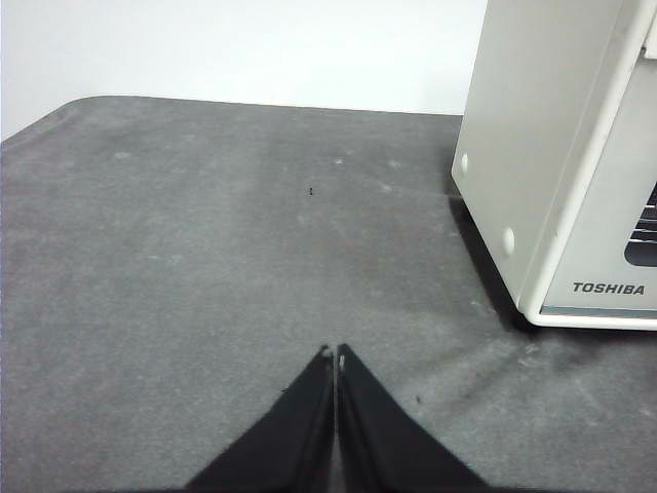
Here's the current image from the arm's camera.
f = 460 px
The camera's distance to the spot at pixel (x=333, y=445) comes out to 4.3 inches.
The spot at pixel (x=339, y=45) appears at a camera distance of 25.4 inches.
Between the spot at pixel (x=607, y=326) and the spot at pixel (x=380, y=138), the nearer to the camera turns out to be the spot at pixel (x=607, y=326).
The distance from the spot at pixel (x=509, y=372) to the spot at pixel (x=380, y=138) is 15.7 inches.
